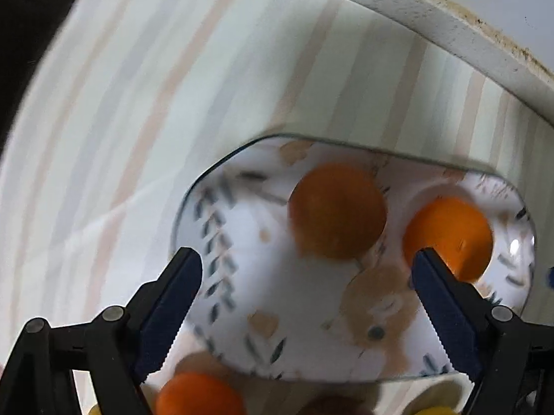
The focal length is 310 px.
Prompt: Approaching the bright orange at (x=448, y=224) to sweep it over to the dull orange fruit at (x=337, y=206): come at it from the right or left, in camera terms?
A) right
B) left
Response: A) right

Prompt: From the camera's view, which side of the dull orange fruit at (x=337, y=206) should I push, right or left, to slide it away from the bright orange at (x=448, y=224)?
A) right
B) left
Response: A) right

